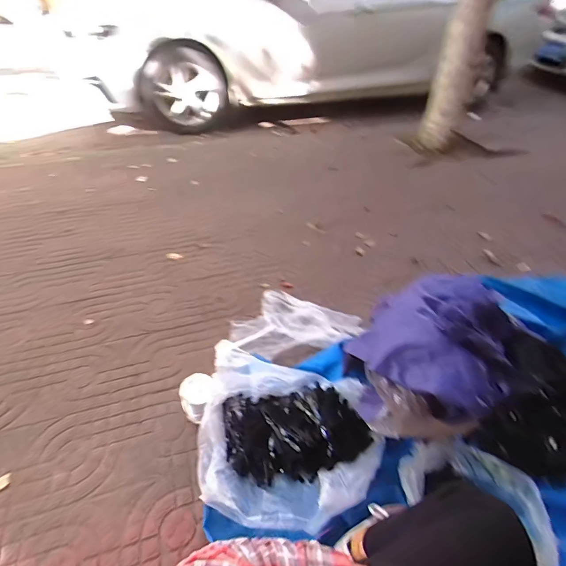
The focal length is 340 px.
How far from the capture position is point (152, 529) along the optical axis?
80.2cm

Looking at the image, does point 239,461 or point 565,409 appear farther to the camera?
point 565,409

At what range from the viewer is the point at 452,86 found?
2192 mm

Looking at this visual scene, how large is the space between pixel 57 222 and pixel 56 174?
0.829 m

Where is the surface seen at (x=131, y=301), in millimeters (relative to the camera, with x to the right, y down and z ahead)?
(-592, 73, 1340)

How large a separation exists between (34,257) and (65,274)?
0.838ft

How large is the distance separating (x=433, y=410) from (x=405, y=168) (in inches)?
45.45

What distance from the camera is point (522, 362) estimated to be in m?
0.912

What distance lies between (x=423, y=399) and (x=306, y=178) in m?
1.760

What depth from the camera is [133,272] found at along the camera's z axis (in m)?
1.540

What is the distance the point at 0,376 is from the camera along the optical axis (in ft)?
3.546

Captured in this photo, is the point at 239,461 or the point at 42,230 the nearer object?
the point at 239,461

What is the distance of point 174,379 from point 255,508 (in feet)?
1.484

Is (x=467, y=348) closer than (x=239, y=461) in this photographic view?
Yes

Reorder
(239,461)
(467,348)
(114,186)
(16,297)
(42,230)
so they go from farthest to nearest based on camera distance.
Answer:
1. (114,186)
2. (42,230)
3. (16,297)
4. (239,461)
5. (467,348)

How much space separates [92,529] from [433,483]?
0.821 meters

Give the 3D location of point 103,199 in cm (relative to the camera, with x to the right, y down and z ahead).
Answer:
(-113.0, -52.7, 216.0)

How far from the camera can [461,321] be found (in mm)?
720

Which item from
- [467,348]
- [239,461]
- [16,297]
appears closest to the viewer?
[467,348]

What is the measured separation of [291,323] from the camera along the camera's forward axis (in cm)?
128.2

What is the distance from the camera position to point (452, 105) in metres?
2.385

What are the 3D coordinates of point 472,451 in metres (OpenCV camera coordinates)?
(0.485, 0.433, 0.881)

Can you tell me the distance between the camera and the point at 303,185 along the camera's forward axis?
7.412 feet
